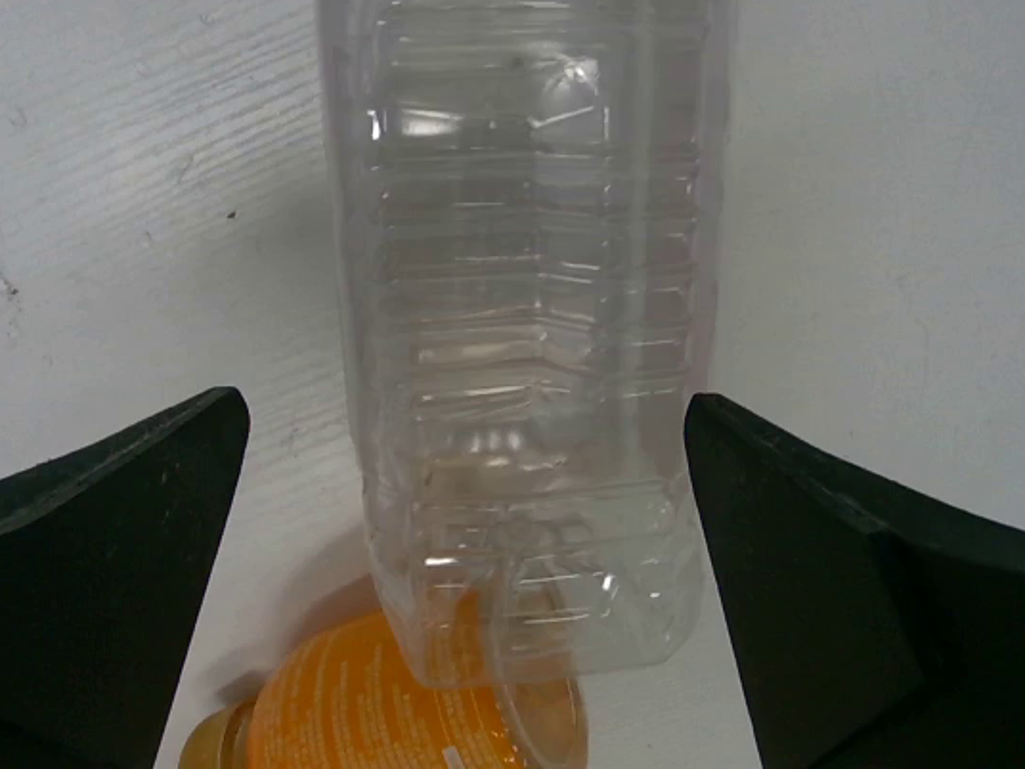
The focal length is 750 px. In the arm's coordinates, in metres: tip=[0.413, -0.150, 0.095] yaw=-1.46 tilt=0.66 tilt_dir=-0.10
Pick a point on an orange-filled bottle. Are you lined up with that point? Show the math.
Orange-filled bottle: pixel (370, 714)
Spot straight below the gripper: (435, 322)
Error right in the picture ≈ -0.023 m
Error up in the picture ≈ -0.089 m
Picture right, in the arm's axes = (cos(yaw), sin(yaw)) = (cos(-1.46), sin(-1.46)) = (0.111, -0.994)
Picture up, in the arm's axes = (-sin(yaw), cos(yaw)) = (0.994, 0.111)
Move = error right · picture right + error up · picture up = -0.023 · (0.111, -0.994) + (-0.089) · (0.994, 0.111) = (-0.091, 0.013) m
New position = tip + move = (0.413, -0.150) + (-0.091, 0.013) = (0.322, -0.137) m
Length of the move = √((-0.091)² + 0.013²) = 0.092 m
Lined up (within 0.02 m)? 0.092 ≥ 0.02, so no
